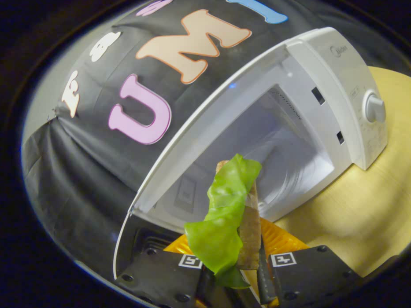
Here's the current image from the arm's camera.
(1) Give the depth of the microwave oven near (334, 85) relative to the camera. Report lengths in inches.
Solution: about 3.0 inches
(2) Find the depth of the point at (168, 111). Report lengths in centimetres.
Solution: about 51.8 centimetres
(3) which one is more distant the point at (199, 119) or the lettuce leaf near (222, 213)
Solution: the point at (199, 119)
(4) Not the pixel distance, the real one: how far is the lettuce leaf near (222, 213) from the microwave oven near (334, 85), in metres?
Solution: about 0.163 metres
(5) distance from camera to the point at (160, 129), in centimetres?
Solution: about 56.2 centimetres
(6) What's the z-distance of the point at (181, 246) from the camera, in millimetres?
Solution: about 82 millimetres
